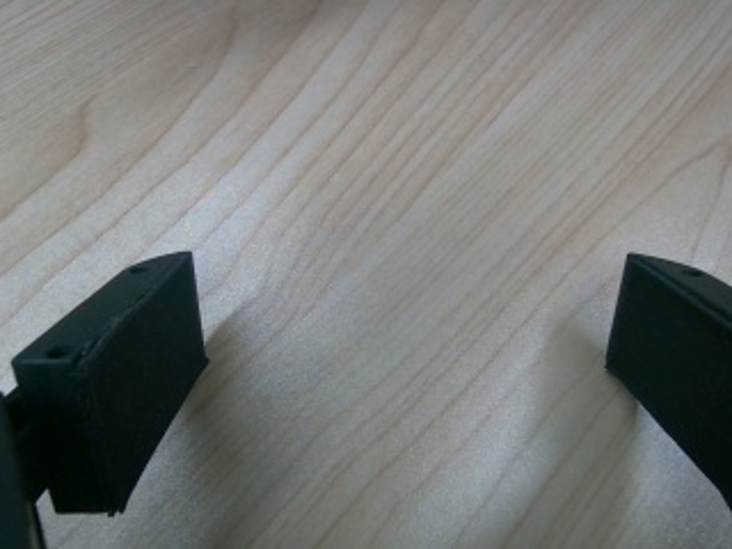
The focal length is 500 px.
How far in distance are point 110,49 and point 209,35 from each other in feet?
0.09

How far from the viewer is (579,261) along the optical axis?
111mm

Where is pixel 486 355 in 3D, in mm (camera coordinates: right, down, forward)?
(24, 17, 101)

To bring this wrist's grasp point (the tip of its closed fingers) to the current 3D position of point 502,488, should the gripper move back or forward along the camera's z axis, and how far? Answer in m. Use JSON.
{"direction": "back", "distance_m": 0.023}

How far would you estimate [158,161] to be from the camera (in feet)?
0.40

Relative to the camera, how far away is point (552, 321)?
104 mm

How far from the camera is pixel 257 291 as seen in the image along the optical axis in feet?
0.35

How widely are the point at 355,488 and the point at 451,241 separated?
0.06 meters

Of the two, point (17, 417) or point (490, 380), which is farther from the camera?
point (490, 380)

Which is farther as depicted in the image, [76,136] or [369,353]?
[76,136]

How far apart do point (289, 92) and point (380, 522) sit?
0.10 meters

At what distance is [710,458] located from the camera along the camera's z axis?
6.5 cm

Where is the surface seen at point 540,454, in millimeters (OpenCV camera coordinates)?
(33, 34, 93)

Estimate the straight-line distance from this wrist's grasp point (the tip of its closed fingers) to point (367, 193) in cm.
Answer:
2.9

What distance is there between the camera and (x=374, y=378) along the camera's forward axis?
0.325ft

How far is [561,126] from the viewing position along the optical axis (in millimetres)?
128

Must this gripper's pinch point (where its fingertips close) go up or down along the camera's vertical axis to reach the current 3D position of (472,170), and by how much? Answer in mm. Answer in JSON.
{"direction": "up", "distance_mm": 33}

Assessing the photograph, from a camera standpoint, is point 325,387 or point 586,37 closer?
point 325,387

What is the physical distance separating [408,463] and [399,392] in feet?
0.04

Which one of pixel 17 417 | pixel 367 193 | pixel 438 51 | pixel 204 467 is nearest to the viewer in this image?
pixel 17 417

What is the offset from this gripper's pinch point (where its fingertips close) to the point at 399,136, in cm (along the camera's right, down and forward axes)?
(-0.1, -4.3, 1.3)

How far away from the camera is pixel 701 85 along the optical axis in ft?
0.44

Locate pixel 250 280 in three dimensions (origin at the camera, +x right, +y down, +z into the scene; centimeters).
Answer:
(-2.5, 0.1, 10.9)

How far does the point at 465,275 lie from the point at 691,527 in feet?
0.20

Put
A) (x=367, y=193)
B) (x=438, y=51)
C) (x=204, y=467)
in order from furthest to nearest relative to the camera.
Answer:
(x=438, y=51)
(x=367, y=193)
(x=204, y=467)

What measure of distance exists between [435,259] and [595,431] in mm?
47

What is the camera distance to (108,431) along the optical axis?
2.62 inches
